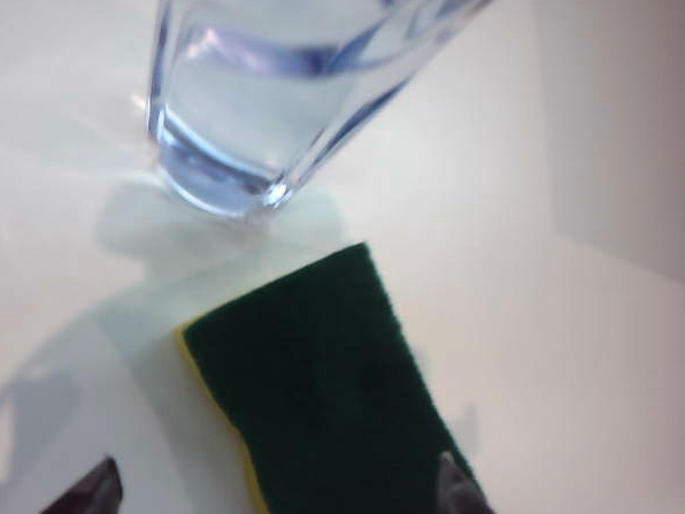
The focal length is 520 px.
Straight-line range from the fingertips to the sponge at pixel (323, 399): 7.5 centimeters.
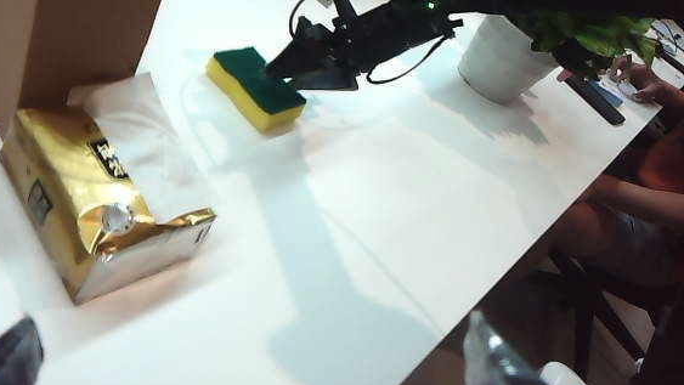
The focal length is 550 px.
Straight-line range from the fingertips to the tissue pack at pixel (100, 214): 30.2 centimeters.
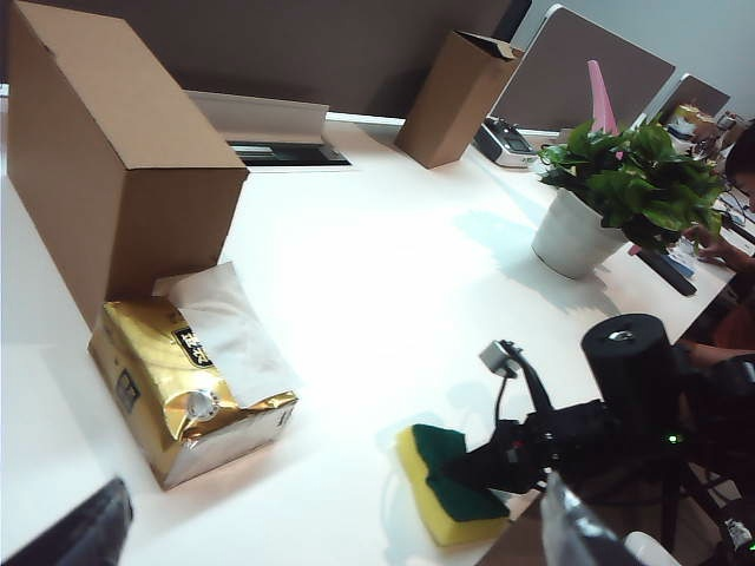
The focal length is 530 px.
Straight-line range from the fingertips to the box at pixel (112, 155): 33.6 centimeters.
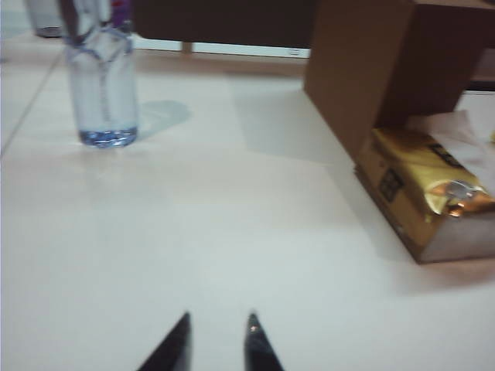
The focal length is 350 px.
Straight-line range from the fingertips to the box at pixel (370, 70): 34.9 centimeters.
